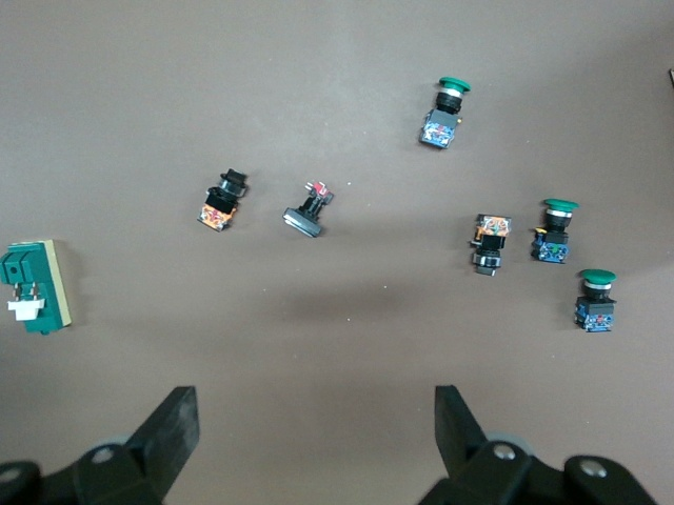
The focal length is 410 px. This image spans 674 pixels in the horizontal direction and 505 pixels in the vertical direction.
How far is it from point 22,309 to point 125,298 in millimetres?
120

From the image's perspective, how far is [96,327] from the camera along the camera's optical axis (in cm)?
57.1

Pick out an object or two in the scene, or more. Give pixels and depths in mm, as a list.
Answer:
- load switch (35, 285): 522 mm

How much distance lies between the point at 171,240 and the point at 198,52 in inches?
9.46

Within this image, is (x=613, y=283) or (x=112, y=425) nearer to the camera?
(x=613, y=283)

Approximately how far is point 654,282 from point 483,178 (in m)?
0.275

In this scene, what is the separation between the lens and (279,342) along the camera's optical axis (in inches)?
22.43

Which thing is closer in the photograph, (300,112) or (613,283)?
(300,112)

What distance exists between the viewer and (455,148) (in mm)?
513

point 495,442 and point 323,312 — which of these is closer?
point 495,442

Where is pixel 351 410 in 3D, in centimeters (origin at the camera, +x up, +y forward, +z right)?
(-22.7, 58.9, 1.7)

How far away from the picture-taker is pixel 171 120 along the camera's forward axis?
51.2 cm

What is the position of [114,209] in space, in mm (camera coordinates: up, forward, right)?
(59, 537, -299)

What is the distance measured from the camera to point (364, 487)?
0.615 meters

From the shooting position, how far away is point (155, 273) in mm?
553

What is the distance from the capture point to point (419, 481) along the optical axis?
24.05 inches

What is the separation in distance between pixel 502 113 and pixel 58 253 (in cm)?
61.3

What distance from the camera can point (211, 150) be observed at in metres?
0.519
